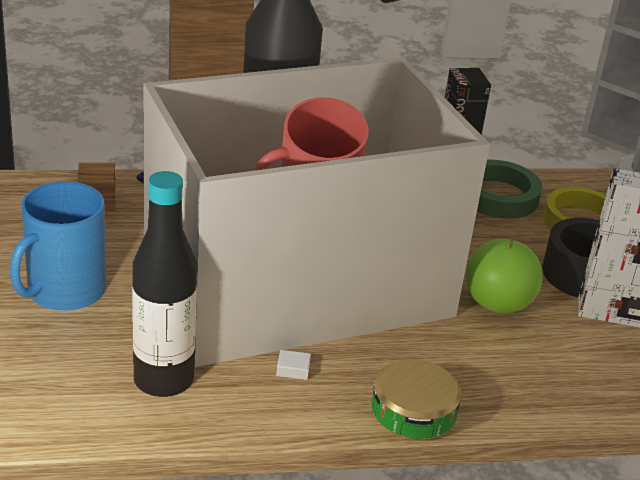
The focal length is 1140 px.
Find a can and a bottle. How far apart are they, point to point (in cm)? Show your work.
Can: pixel (416, 399), depth ≈ 108.8 cm
Bottle: pixel (164, 295), depth ≈ 104.1 cm
Gap across the image ≈ 25.6 cm
Depth gap = 108.8 - 104.1 = 4.7 cm
Distance = sqrt(gap across the image^2 + depth gap^2) = sqrt(25.6^2 + 4.7^2) = 26.0 cm
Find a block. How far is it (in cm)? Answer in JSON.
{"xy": [100, 180], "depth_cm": 134.4}
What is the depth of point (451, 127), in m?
1.186
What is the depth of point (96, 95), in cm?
306.4
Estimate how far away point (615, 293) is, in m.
1.250
